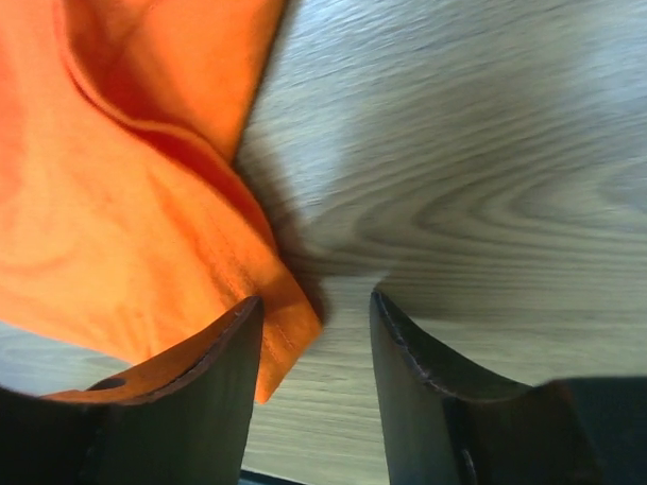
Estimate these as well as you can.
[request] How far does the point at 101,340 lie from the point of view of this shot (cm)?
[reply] 23.9 centimeters
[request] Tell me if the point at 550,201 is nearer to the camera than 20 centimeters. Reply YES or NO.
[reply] YES
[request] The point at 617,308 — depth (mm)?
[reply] 116 millimeters
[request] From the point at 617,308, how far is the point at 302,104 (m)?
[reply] 0.106 meters
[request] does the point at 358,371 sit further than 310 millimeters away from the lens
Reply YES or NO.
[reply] NO
